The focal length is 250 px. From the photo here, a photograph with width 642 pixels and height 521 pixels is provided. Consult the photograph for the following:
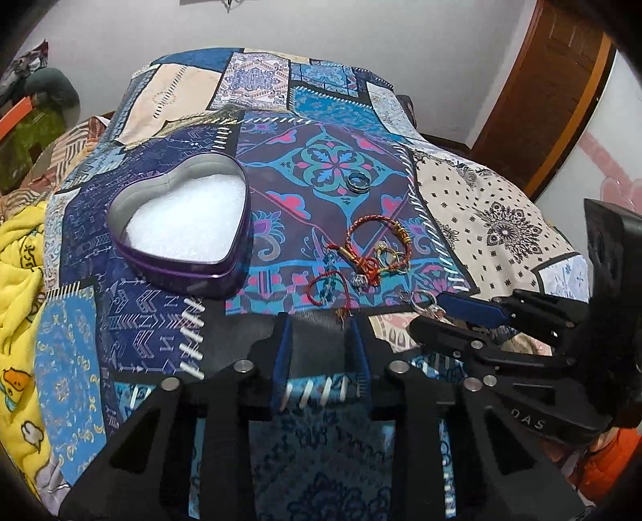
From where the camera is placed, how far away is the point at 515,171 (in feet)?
4.409

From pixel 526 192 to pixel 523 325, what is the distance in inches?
47.10

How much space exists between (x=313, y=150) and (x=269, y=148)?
0.042 meters

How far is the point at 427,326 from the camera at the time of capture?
13.6cm

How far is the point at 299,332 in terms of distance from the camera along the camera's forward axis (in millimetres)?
132

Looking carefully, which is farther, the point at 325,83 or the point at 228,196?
the point at 325,83

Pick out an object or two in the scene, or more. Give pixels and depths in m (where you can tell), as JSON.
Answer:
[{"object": "open purple heart-shaped tin", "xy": [183, 225], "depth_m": 0.131}, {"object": "yellow blanket", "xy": [20, 281]}, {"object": "bedspread", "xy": [321, 172], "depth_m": 0.215}, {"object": "wooden door", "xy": [550, 92]}]

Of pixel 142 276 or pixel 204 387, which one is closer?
pixel 204 387

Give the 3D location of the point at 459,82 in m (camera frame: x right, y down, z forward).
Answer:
(1.028, -1.320, 1.277)

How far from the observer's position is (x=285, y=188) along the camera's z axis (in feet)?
0.652

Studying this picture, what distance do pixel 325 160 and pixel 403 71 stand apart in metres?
1.569

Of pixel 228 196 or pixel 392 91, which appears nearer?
pixel 228 196

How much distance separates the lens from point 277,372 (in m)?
0.079

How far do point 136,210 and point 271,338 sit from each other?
0.433 ft

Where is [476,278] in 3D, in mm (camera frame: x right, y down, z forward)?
(139, 18, 191)

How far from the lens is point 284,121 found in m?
0.254

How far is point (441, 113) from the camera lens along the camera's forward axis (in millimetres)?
1524

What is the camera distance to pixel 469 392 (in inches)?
2.36
